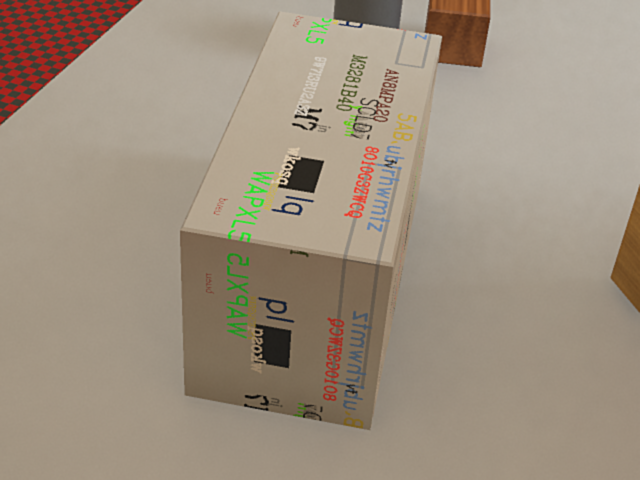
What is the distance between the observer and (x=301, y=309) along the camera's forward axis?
32.4 cm

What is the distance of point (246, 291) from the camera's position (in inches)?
12.73

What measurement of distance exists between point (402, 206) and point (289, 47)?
0.093m

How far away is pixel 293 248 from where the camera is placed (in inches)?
12.19

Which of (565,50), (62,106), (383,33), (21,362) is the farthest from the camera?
(565,50)

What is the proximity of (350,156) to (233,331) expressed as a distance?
0.213 feet

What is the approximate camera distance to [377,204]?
0.326m

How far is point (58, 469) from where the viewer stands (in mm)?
335

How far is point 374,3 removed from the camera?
48.9 cm

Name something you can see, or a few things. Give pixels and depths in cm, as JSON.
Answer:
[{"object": "cube", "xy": [460, 29], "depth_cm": 51.2}]

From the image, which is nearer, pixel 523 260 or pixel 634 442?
pixel 634 442

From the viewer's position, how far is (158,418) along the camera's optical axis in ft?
1.155

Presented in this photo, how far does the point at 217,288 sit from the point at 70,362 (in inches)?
2.87

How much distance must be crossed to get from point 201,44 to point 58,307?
184mm

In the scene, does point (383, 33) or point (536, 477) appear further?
point (383, 33)

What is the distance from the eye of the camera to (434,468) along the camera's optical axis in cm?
34.3

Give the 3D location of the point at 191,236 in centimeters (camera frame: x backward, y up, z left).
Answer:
(-31.4, 0.1, 3.6)

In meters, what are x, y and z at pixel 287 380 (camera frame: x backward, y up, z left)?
(-0.345, -0.044, 0.010)
